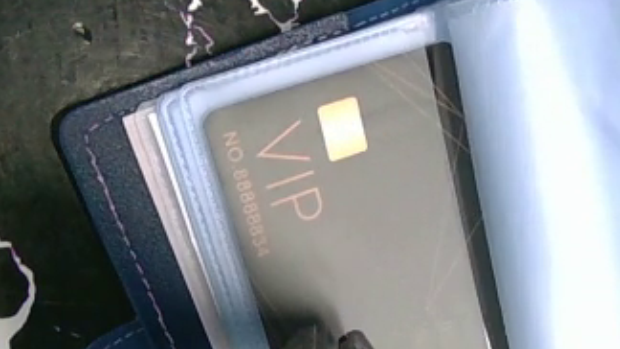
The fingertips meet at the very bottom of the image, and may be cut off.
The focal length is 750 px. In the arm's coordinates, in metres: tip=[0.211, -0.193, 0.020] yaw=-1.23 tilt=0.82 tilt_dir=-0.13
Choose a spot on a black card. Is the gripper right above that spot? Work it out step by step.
Black card: at (366, 244)
Spot straight below the gripper: (329, 347)
Offset right in the picture ≈ 0.009 m
Offset up in the picture ≈ 0.020 m
Picture right, in the arm's axes = (cos(yaw), sin(yaw)) = (cos(-1.23), sin(-1.23)) = (0.334, -0.942)
Picture up, in the arm's axes = (-sin(yaw), cos(yaw)) = (0.942, 0.334)
Move = offset right * picture right + offset up * picture up = 0.009 * (0.334, -0.942) + 0.020 * (0.942, 0.334) = (0.022, -0.002) m
New position = tip + move = (0.211, -0.193) + (0.022, -0.002) = (0.233, -0.195) m
Length of the move = sqrt(0.022^2 + (-0.002)^2) = 0.022 m
Lined up (within 0.02 m)? 0.022 >= 0.02, so no
